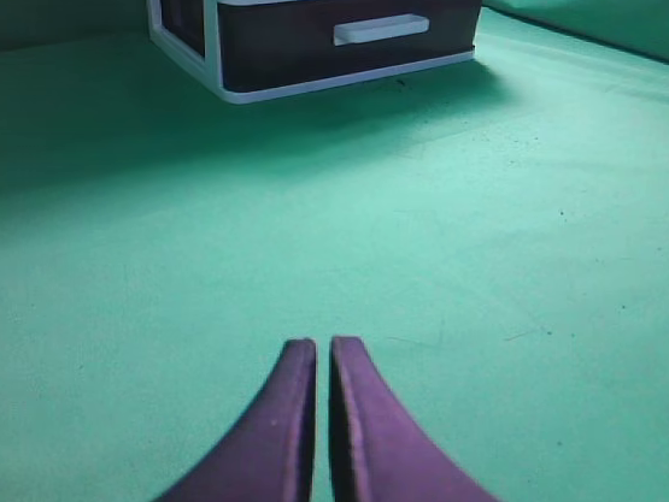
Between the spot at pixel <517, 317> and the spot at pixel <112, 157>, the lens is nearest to the spot at pixel <517, 317>.
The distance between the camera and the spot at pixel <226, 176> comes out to 0.456 m.
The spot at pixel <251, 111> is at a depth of 0.557 m.
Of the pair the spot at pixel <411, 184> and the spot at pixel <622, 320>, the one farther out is the spot at pixel <411, 184>.
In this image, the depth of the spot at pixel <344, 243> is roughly 0.396 m.
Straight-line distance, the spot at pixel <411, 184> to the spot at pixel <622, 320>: 0.179 m.
